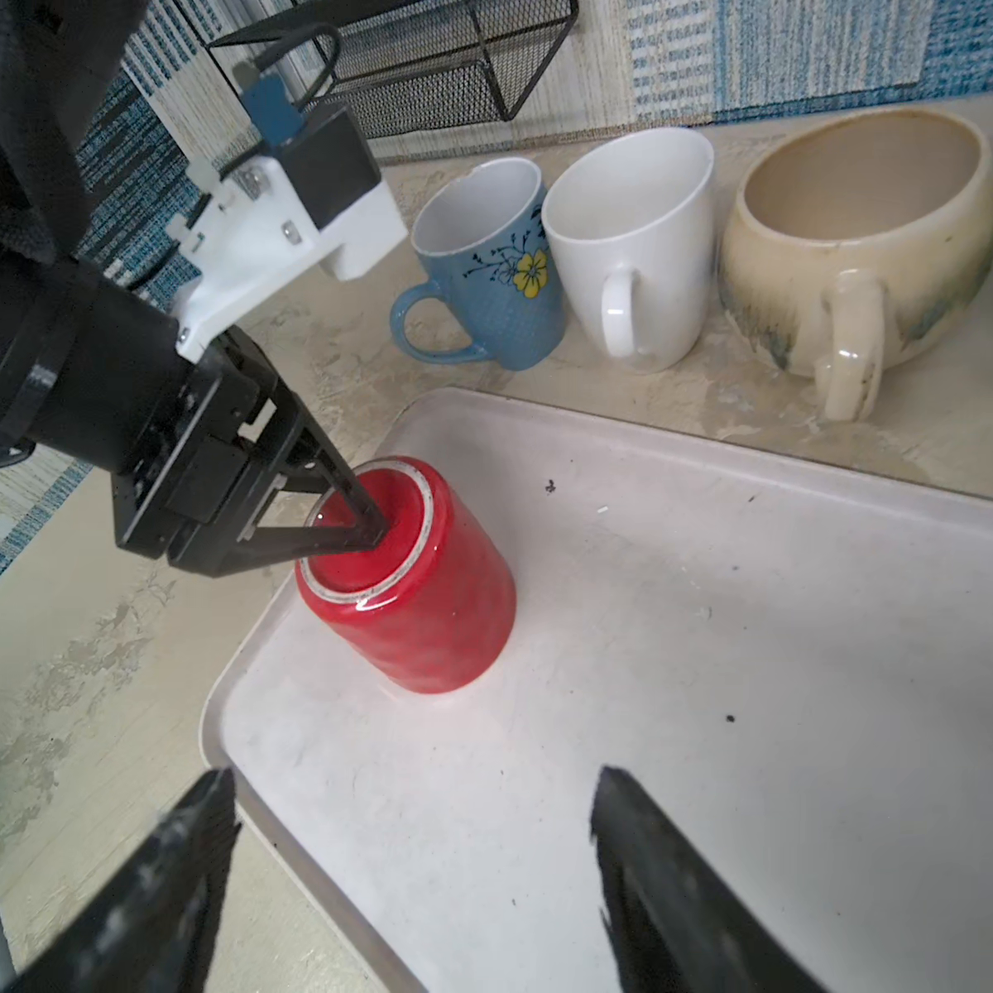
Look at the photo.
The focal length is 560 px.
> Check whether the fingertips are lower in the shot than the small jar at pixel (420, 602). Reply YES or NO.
YES.
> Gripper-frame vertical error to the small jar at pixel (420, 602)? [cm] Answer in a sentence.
The gripper's vertical error to the small jar at pixel (420, 602), expressed in its own frame, is 5.6 cm down.
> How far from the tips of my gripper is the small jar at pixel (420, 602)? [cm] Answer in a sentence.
Distance from the claw tips to the small jar at pixel (420, 602) is estimated at 14.0 cm.
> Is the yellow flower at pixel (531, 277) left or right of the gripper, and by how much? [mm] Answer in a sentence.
I need to move sideways to line up with the yellow flower at pixel (531, 277), and the move is 67 mm right.
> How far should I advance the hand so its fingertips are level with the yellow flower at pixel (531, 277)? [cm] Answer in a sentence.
For the fingertips to be even with the yellow flower at pixel (531, 277), the arm must advance 28.7 cm.
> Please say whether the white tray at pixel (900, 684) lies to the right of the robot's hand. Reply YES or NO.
YES
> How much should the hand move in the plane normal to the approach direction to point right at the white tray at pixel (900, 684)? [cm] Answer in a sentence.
The in-plane displacement from the gripper axis to the white tray at pixel (900, 684) amounts to 18.2 cm right and 6.6 cm down.
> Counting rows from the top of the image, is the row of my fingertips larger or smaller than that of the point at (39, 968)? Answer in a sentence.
The row number is smaller for the fingertips.
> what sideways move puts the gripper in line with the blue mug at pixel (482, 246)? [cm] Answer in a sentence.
To line the gripper up with the blue mug at pixel (482, 246), it needs to move 3.5 cm right.
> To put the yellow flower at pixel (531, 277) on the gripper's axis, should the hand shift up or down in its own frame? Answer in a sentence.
To aim directly at the yellow flower at pixel (531, 277), the end effector must shift, in its own frame, up.
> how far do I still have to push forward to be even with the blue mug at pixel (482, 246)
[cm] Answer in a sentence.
Measured along the approach axis, the fingertips are short of the blue mug at pixel (482, 246) by 27.3 cm.
